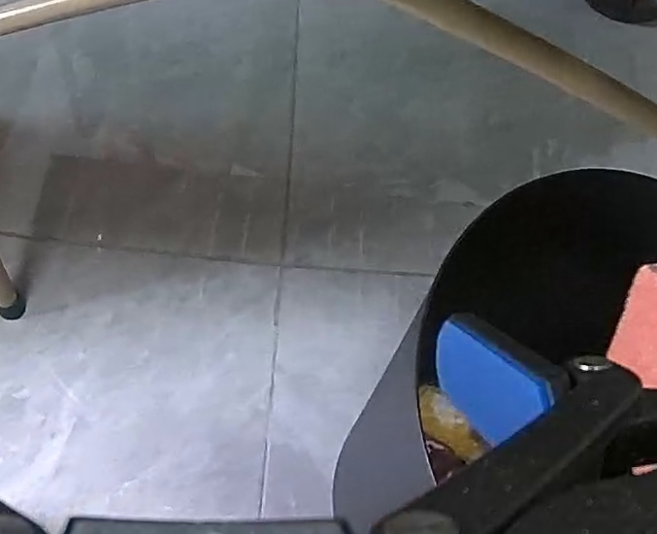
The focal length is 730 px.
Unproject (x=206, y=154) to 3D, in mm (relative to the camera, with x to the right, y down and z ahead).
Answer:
(-111, -101, 646)

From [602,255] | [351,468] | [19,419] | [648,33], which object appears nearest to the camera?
[602,255]

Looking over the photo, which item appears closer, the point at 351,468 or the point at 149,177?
the point at 351,468

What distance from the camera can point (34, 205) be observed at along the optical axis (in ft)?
1.964

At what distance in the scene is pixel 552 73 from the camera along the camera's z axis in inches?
10.64

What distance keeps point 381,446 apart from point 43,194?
40.8cm

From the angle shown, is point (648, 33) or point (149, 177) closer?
point (149, 177)

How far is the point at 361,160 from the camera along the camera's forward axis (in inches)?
26.18

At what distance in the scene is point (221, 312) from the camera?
0.582 metres

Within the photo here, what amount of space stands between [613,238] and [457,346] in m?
0.277

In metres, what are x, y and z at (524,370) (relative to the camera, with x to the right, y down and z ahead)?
(0.031, 0.017, 0.112)

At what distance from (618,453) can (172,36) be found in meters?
0.697

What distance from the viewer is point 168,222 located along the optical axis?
2.004 feet

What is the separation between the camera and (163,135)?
2.129ft

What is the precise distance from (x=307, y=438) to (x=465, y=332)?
1.419 ft

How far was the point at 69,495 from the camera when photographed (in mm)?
500

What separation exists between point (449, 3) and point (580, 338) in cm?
27.0

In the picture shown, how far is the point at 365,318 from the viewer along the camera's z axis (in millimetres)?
597

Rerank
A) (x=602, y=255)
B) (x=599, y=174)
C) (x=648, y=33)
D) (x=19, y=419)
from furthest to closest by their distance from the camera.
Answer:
(x=648, y=33) > (x=19, y=419) > (x=602, y=255) > (x=599, y=174)

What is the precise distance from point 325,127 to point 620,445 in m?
0.608

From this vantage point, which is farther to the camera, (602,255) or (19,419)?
(19,419)

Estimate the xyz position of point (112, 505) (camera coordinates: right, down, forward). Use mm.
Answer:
(-153, 181, 502)

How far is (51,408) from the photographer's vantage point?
0.525 metres
